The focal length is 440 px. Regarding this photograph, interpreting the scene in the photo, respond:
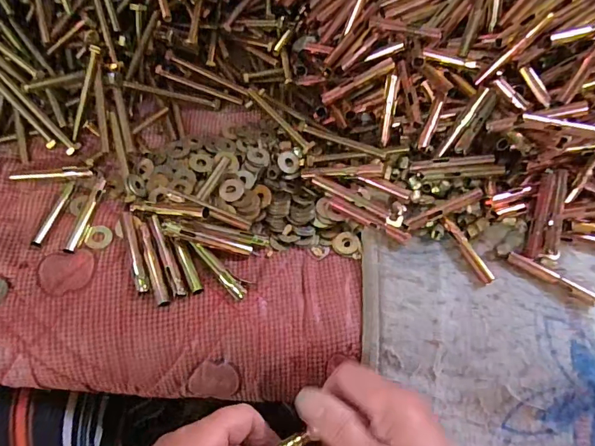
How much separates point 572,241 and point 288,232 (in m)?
0.223

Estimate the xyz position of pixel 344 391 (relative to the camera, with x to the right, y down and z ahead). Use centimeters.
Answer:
(2.8, 10.1, 26.2)

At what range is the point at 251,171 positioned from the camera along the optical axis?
0.370 meters

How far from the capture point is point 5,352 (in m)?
0.296

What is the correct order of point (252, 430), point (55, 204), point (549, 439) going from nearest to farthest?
point (252, 430) < point (549, 439) < point (55, 204)

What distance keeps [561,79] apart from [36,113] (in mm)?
417

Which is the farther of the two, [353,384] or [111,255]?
[111,255]

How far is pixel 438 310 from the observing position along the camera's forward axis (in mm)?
317

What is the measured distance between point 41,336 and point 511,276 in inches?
13.36

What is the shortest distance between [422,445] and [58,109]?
36.4cm

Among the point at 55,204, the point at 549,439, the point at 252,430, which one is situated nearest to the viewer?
the point at 252,430

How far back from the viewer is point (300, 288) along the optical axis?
0.327 metres

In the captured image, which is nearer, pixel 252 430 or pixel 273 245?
pixel 252 430

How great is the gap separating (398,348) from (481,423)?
77 millimetres

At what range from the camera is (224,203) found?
1.136 feet

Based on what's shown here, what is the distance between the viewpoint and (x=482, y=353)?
0.310 metres

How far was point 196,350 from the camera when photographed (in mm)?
304

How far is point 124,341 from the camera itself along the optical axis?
0.302 meters

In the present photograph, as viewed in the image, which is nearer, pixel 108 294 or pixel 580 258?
pixel 108 294

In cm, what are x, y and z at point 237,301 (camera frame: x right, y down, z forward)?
(-4.3, 5.5, 31.2)

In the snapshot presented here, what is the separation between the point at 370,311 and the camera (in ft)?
1.038

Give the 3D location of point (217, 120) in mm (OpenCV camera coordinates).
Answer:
(-73, -94, 403)

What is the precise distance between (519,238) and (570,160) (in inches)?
3.50
